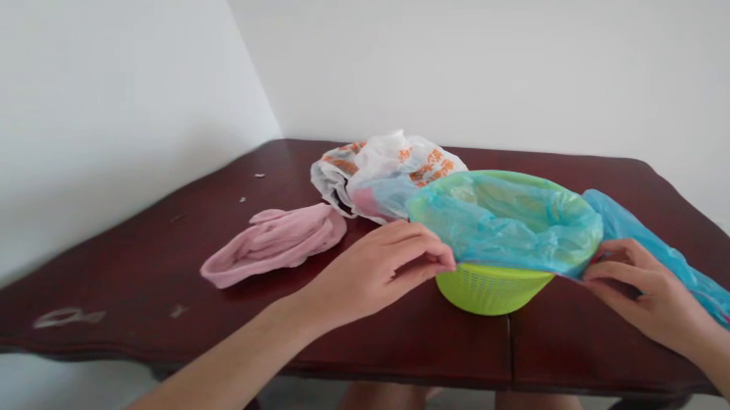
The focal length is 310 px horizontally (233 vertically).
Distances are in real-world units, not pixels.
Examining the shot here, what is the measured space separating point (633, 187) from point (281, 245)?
3.111 ft

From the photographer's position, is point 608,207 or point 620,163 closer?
point 608,207

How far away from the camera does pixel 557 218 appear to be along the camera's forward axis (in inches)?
15.08

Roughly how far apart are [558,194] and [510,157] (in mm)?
755

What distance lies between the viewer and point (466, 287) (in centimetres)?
47.7

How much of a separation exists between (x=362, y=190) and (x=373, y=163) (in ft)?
0.261

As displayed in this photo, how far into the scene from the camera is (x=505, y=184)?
43.6 centimetres

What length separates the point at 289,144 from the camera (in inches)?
52.64

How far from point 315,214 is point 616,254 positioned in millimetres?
524

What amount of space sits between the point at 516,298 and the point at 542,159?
2.498 feet

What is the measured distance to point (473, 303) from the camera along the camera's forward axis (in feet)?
1.566

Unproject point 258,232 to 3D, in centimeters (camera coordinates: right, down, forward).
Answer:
(-17.3, 5.9, 65.7)

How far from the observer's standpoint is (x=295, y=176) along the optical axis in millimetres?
1209

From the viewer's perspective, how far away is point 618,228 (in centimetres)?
51.6

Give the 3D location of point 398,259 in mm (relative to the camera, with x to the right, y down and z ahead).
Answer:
(34, 68, 312)

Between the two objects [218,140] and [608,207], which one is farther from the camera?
[218,140]

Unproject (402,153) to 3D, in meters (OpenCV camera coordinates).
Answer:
(0.075, -0.144, 0.656)

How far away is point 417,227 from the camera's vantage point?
1.097 ft

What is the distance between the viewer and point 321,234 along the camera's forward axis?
2.142ft

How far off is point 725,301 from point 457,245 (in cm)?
51.6
